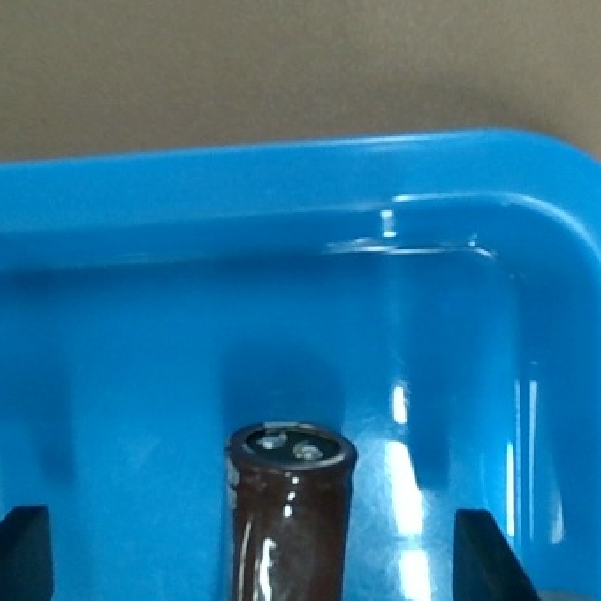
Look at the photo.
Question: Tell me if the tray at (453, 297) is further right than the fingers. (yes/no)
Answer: Yes

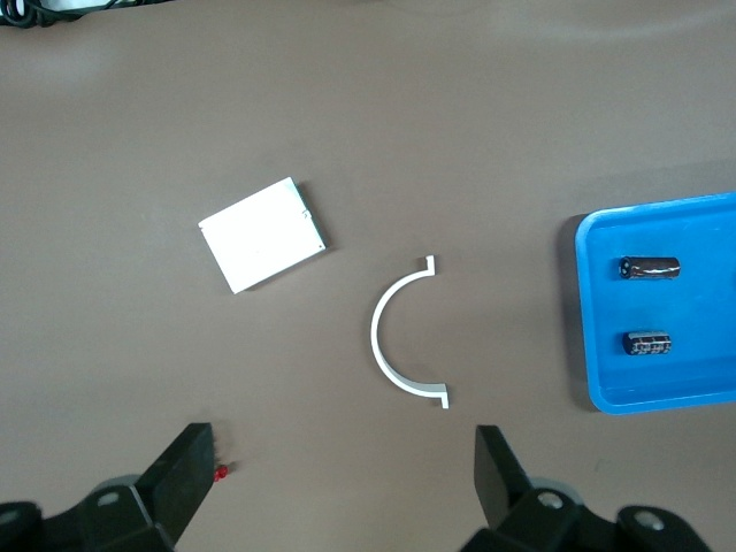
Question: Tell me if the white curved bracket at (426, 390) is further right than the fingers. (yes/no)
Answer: Yes

